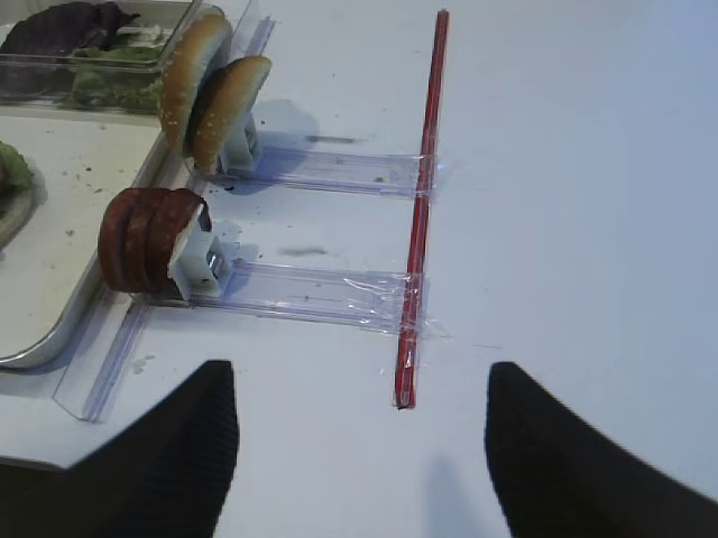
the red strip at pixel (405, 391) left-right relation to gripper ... right
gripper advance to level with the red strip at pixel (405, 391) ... 0.15 metres
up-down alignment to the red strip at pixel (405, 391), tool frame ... down: 0.11 metres
